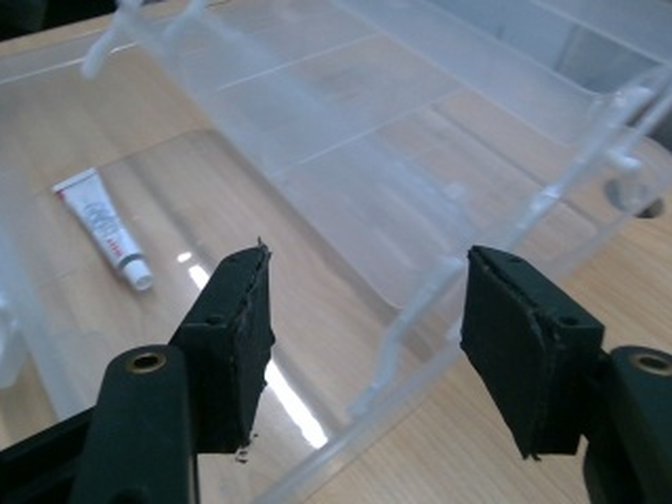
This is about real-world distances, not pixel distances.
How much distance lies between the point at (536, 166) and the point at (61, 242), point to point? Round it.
39 centimeters
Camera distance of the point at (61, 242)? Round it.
33 centimeters
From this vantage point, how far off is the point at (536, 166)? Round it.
40 centimeters
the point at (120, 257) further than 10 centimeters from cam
yes
